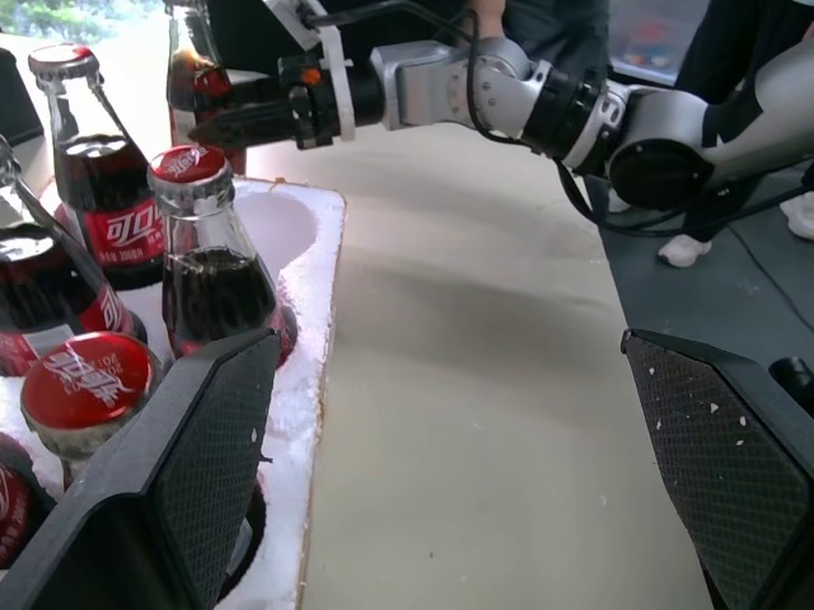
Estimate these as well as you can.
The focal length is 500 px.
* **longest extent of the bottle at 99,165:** 11.1 centimetres
